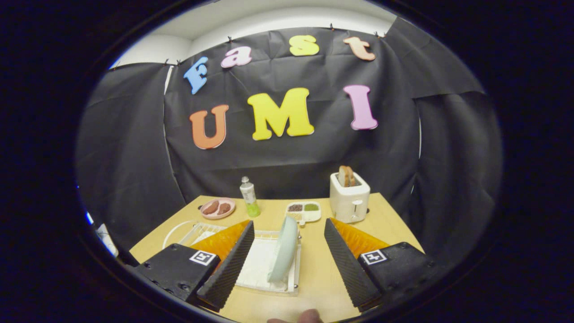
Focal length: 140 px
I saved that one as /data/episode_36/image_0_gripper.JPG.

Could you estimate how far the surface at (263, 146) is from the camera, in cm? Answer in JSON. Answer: {"answer_cm": 76.3}
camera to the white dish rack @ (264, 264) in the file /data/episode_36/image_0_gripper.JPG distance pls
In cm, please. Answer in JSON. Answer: {"answer_cm": 31.6}
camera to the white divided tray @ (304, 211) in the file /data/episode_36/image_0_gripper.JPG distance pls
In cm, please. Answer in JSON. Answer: {"answer_cm": 60.7}
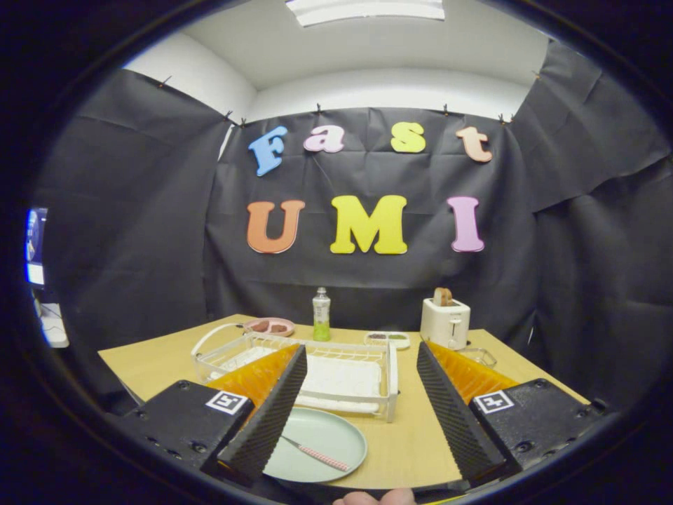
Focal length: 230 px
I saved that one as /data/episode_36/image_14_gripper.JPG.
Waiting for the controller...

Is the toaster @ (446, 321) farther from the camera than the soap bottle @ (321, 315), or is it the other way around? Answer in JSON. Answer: {"answer": "soap bottle"}
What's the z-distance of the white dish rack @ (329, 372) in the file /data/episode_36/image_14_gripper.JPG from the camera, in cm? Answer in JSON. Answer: {"answer_cm": 46.6}
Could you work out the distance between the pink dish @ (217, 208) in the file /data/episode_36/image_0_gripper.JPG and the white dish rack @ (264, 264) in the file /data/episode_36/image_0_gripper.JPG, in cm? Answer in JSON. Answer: {"answer_cm": 46.3}
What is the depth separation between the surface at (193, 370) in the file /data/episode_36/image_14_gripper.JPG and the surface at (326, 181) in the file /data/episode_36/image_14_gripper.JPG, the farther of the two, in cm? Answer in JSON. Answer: {"answer_cm": 64.8}
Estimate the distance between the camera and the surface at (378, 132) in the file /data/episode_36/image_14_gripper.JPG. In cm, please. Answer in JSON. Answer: {"answer_cm": 101.6}
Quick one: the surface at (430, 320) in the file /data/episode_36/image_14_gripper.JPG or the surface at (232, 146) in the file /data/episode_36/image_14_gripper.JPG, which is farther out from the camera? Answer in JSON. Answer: {"answer": "surface at (232, 146) in the file /data/episode_36/image_14_gripper.JPG"}
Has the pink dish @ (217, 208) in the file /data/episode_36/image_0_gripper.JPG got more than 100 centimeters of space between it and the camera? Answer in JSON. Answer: {"answer": false}
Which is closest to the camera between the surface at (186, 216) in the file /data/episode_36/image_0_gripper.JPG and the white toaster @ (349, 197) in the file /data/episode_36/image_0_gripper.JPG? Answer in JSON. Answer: {"answer": "white toaster @ (349, 197) in the file /data/episode_36/image_0_gripper.JPG"}
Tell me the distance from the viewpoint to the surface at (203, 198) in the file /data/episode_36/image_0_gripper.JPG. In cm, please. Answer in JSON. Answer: {"answer_cm": 81.7}
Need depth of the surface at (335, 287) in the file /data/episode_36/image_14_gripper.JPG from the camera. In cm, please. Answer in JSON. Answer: {"answer_cm": 97.2}
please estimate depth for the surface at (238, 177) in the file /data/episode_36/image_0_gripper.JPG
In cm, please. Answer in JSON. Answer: {"answer_cm": 82.4}
